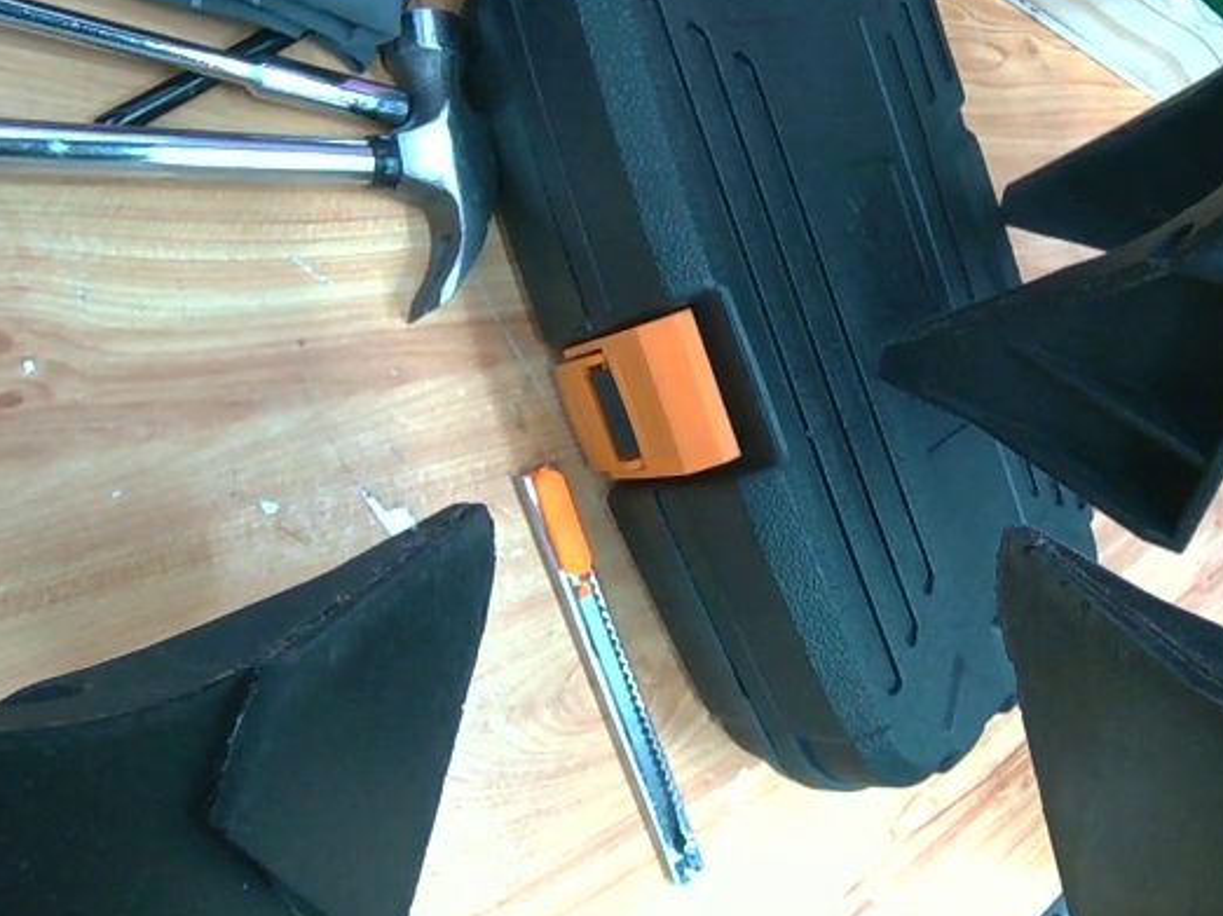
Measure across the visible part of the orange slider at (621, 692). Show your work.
Physical size ≈ 12.4 cm
Endpoints: (535, 468), (692, 877)
Size in the image = √((692 - 535)² + (877 - 468)²) = 438 px
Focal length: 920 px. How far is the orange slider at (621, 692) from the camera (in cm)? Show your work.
Distance = focal length × physical size / size in the image = 920 × 12.4 / 438 = 26.0 cm
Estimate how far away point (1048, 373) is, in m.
0.200
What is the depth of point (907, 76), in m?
0.261
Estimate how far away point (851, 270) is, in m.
0.235
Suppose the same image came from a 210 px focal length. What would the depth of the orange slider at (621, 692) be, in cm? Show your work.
Distance = focal length × physical size / size in the image = 210 × 12.4 / 438 = 5.9 cm
